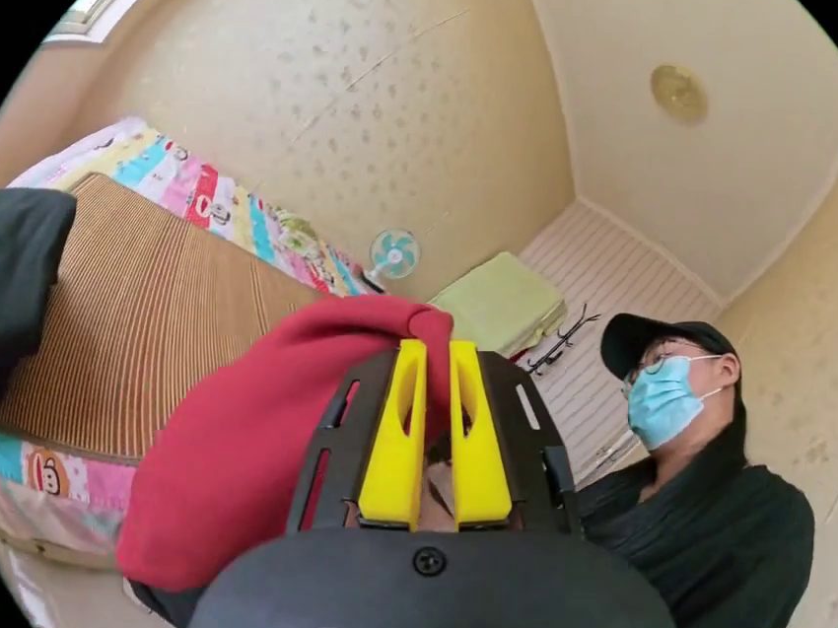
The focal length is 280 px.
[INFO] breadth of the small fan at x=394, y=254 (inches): 17.9
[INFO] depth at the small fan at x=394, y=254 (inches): 97.5
